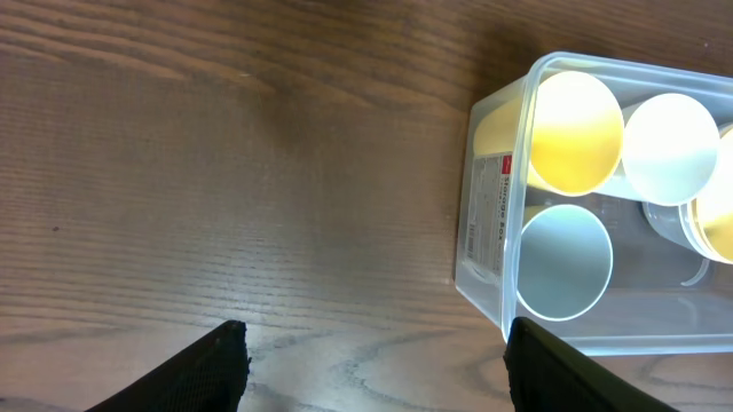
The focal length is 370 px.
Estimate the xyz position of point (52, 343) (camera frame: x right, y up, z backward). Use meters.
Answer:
(-0.223, -0.091, -0.255)

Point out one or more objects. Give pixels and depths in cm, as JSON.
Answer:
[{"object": "container", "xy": [493, 229], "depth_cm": 22.7}, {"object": "yellow cup", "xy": [574, 131], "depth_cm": 25.0}]

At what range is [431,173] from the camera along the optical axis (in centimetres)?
30.8

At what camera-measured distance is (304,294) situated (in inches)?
11.55

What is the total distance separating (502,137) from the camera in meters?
0.227

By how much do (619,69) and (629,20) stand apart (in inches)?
6.55

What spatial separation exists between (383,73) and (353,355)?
0.750 ft

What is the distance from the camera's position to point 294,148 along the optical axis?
28.1 cm

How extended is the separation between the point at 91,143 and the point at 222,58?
106 millimetres

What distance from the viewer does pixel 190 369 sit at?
0.228 feet

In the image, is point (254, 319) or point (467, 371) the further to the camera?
point (467, 371)

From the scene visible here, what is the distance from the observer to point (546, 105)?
250 millimetres

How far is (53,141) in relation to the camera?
0.801ft

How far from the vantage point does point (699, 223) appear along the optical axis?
0.299 meters

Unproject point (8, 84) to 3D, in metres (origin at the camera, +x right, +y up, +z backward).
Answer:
(-0.232, 0.082, -0.236)

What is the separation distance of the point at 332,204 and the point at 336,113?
0.228ft

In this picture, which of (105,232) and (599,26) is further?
(599,26)
